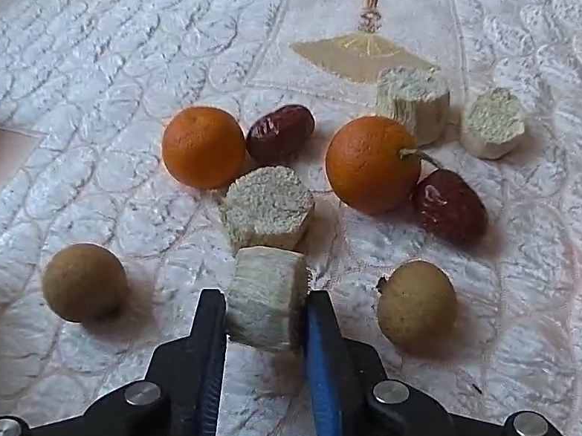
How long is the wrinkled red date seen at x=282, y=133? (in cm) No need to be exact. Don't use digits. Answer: three centimetres
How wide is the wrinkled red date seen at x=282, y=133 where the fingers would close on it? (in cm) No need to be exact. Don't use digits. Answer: two centimetres
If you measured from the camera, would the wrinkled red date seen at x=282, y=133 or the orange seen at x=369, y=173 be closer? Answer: the orange
